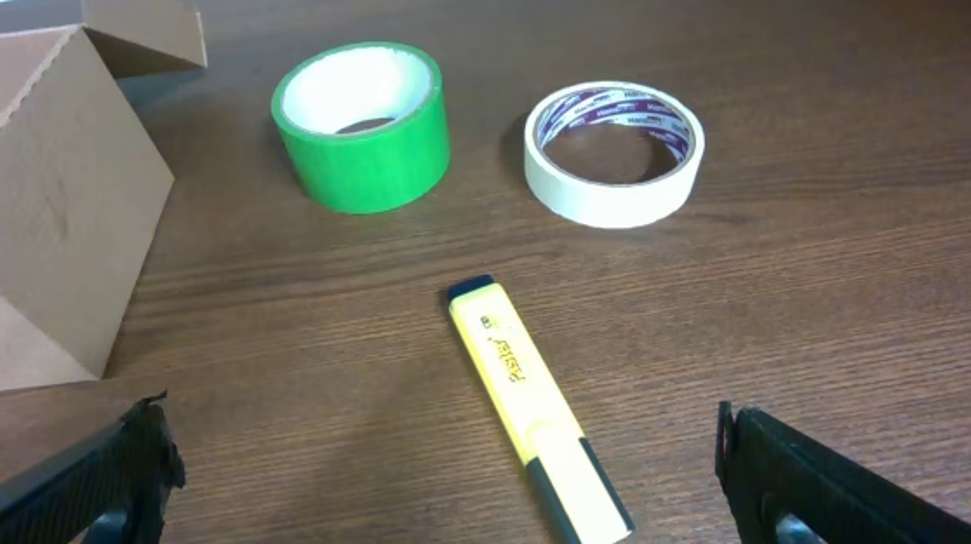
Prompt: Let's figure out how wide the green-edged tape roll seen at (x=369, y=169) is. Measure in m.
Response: roughly 0.08 m

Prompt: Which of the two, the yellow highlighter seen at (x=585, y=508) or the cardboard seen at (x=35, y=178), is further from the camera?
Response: the cardboard

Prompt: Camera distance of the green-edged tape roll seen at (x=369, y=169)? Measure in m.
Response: roughly 0.28 m

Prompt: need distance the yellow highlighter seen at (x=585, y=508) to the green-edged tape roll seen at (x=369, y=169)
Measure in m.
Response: roughly 0.18 m

